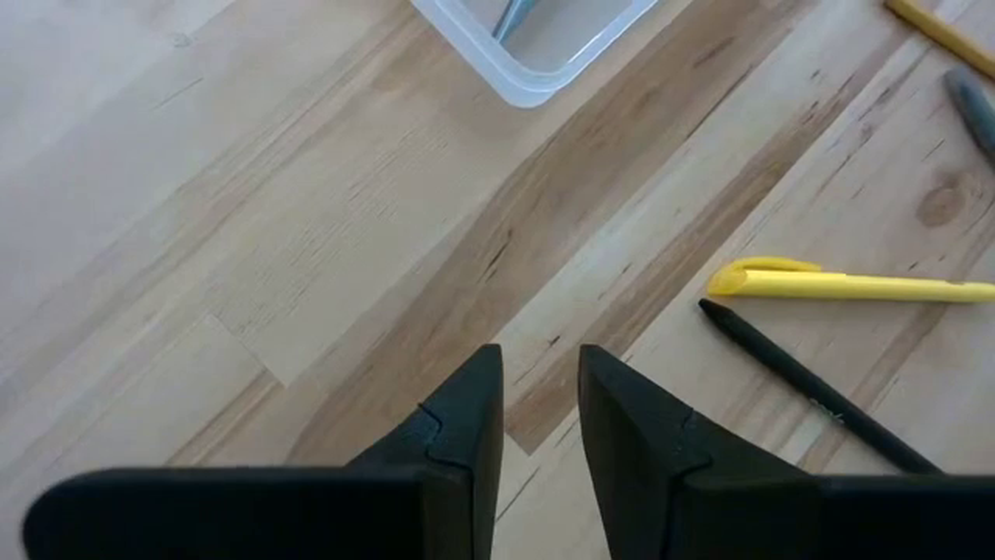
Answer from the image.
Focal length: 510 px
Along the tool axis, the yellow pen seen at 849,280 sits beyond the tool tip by 4.4 inches.
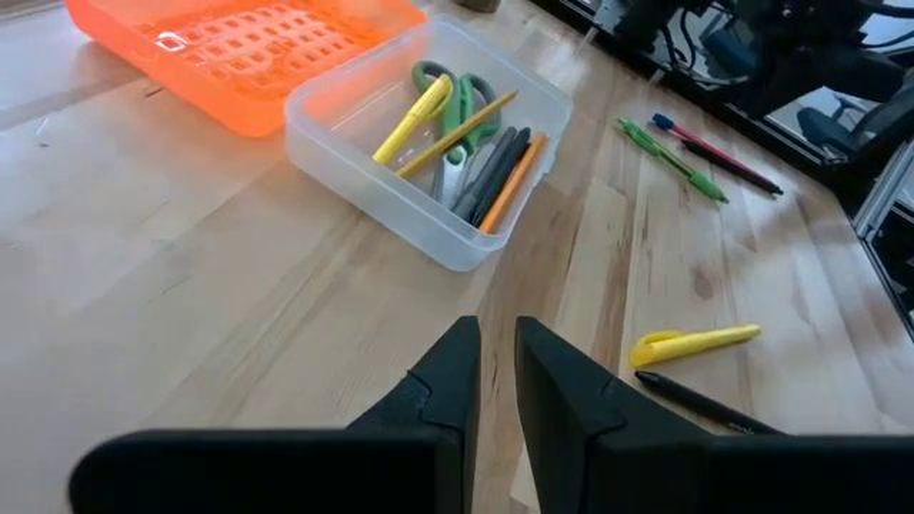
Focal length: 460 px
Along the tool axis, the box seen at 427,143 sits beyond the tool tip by 8.8 inches.
